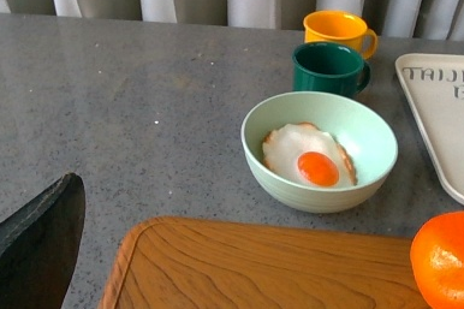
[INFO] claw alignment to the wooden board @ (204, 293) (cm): 3 left, then 21 down
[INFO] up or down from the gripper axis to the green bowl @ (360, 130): down
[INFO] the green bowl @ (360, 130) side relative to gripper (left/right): right
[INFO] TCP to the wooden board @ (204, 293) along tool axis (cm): 13
